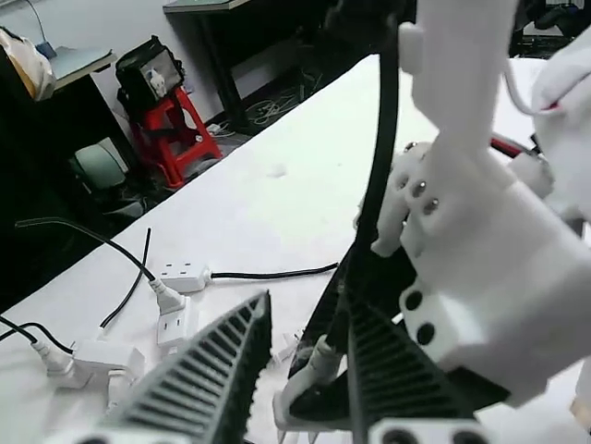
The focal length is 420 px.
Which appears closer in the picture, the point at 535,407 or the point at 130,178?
the point at 535,407

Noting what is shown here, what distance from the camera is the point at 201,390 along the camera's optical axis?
0.289ft

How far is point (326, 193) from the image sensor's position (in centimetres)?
49.6

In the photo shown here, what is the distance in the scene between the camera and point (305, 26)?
2.674 meters

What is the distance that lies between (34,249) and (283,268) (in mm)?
518

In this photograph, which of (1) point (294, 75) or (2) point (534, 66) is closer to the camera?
(2) point (534, 66)

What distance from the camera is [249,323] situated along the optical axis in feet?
0.369

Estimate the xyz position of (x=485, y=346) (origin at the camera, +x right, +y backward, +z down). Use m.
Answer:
(0.045, -0.101, 0.030)

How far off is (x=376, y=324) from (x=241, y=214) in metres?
0.404

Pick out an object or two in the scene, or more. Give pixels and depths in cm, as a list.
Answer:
- free socket [184,275]: 41.4 cm

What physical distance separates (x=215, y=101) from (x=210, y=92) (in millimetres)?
61

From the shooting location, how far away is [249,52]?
8.006 feet

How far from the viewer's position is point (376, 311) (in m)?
0.120

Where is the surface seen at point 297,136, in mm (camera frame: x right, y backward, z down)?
(2, -629, -129)

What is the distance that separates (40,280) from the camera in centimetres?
72.3

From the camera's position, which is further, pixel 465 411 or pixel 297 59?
pixel 297 59

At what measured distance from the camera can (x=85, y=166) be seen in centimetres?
89.9

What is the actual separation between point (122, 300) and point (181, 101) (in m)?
1.789
